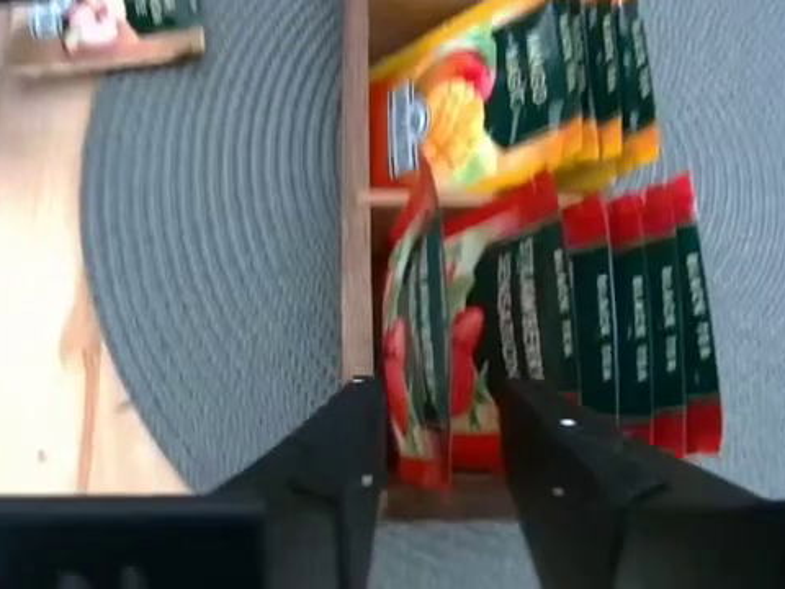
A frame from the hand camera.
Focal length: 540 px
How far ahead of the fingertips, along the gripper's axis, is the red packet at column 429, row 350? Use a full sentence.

Looking down the gripper's axis, the fingertips are behind the red packet at column 429, row 350 by 0.5 cm.

